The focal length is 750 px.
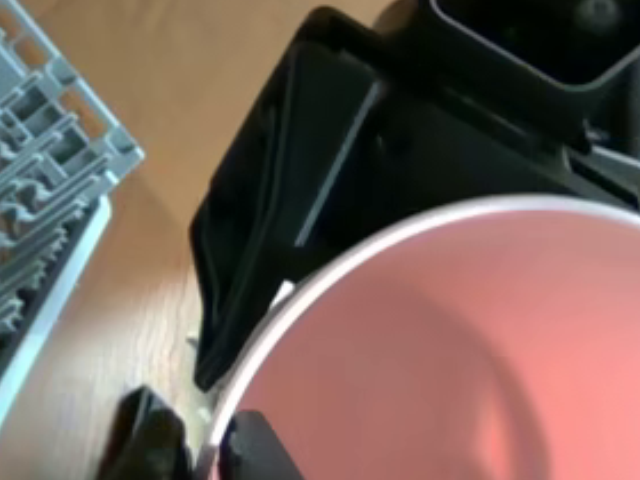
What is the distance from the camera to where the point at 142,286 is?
84.7cm

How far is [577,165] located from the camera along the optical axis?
0.20m

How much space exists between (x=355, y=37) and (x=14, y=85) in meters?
0.64

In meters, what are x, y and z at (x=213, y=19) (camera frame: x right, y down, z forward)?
(-0.130, -0.270, 0.887)

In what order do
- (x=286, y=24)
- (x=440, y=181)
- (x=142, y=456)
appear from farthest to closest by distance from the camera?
(x=286, y=24), (x=440, y=181), (x=142, y=456)

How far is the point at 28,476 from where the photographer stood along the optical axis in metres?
0.55

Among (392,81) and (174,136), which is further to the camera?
(174,136)

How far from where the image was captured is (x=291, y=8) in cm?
88.4

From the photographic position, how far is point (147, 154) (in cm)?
97.7

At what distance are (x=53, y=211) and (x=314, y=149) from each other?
0.58m

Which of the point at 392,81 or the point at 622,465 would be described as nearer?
the point at 622,465

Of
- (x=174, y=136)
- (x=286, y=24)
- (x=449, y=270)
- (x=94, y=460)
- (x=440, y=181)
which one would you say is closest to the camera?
(x=449, y=270)

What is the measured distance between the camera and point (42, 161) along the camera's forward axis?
72.2 centimetres

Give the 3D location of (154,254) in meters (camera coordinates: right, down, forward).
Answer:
(-0.208, 0.019, 0.915)

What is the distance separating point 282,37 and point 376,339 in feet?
2.70

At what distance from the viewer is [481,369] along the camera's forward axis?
0.13 metres

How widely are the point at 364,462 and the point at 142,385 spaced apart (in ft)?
2.14

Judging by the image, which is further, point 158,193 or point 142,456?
point 158,193

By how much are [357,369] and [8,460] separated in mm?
499

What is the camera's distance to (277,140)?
6.62 inches

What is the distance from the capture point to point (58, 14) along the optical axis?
2.880 ft

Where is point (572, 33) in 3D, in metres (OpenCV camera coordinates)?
(0.054, -0.045, 0.168)

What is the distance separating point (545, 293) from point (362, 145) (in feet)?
0.26
